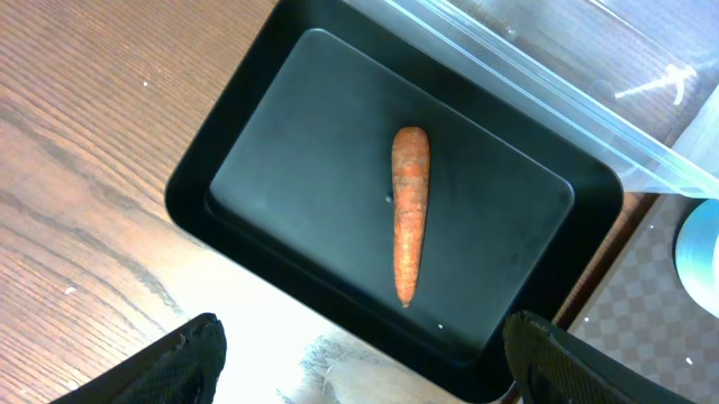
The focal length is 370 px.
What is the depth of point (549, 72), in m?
0.18
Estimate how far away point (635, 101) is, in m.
0.28
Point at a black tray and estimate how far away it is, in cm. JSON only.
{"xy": [281, 189], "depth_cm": 28.0}
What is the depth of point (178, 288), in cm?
28.5
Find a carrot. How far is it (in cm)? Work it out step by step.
Location: (410, 146)
Edges: (410, 127), (410, 301)
Size in the image = 301 - 127 = 174 px
Physical size ≈ 12.7 cm
Depth = focal length × physical size / size in the image = 370 × 12.7 / 174 = 27.0 cm
